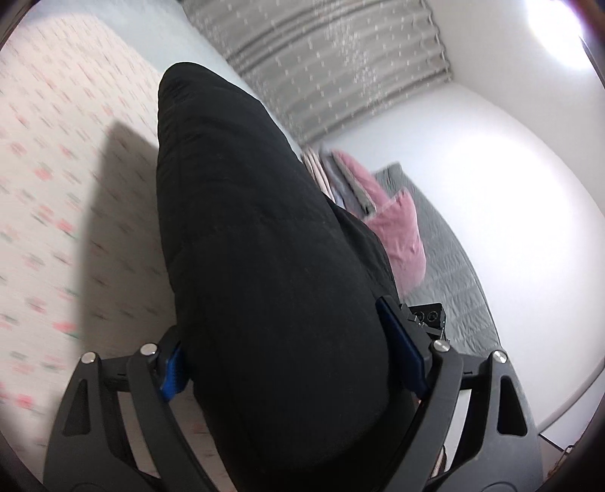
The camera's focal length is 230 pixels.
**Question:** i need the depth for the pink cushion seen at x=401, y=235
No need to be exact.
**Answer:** 3ft.

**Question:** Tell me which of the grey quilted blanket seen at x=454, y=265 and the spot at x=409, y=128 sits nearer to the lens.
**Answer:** The grey quilted blanket seen at x=454, y=265.

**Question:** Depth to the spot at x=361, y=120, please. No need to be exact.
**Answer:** 8ft.

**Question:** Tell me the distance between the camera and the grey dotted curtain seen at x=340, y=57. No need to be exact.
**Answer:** 6ft.

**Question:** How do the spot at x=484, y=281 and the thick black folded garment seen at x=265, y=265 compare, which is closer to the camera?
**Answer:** The thick black folded garment seen at x=265, y=265.

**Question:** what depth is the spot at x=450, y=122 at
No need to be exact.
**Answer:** 6ft.

